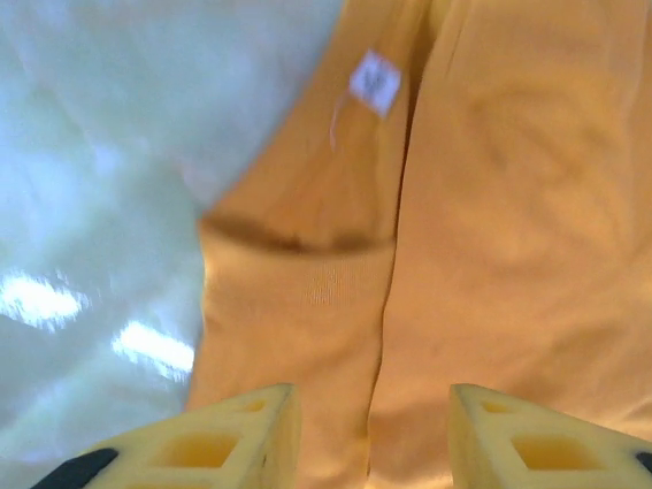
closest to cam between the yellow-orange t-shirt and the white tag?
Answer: the white tag
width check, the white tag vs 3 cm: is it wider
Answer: nope
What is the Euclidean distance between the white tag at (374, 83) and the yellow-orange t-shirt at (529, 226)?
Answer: 9.2 cm
